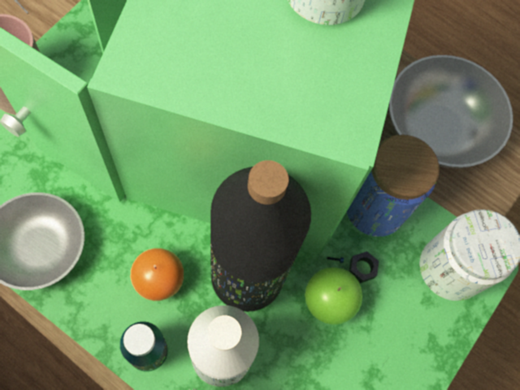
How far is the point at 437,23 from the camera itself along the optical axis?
169.6 centimetres

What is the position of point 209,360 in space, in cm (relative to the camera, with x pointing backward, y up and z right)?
(-60.1, -15.5, -4.8)

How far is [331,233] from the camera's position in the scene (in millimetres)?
716

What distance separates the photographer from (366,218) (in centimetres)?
75.8

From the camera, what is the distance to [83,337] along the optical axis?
2.412 feet

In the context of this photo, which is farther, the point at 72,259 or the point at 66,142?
the point at 72,259

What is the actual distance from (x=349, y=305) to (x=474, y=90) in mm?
356

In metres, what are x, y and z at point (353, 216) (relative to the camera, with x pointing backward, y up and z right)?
(-0.784, -0.026, 0.115)

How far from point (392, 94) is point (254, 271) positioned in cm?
35.8

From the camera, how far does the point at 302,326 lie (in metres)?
0.757

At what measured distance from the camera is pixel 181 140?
590 millimetres

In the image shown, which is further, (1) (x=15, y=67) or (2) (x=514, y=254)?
(2) (x=514, y=254)

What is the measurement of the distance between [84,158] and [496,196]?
521 mm

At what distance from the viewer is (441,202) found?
2.715 ft

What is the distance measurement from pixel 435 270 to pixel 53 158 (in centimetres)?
48.7

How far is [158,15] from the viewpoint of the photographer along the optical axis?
575 millimetres

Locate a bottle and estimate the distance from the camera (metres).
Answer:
(144,346), 0.643 metres

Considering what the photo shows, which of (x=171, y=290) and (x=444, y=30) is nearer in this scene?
(x=171, y=290)
